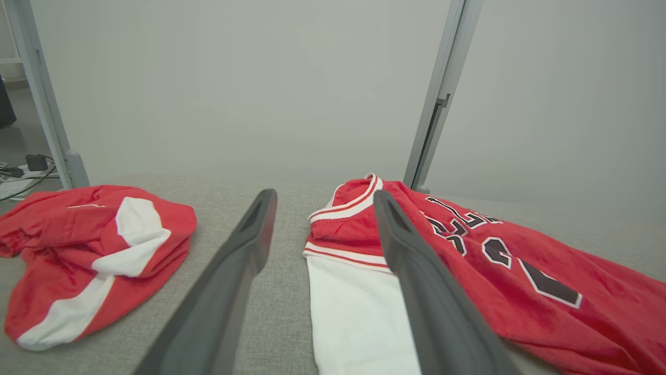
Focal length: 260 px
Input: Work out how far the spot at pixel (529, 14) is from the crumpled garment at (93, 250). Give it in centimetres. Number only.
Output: 84.7
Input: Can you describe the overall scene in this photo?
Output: Red and white garments lie on a grey fabric-like surface, with the one on the right showing dark lettering outlined in white. Pale panels with metal-coloured posts stand behind them. Two dark gripper fingers reach into the view from the bottom.
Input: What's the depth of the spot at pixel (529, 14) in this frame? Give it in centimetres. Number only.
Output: 54.8
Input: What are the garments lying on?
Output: The garments are lying on a grey, fabric-like surface.
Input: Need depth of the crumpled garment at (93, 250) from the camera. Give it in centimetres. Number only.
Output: 20.4
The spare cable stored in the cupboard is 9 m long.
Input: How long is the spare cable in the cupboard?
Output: 9 m
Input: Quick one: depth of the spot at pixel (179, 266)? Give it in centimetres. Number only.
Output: 24.1
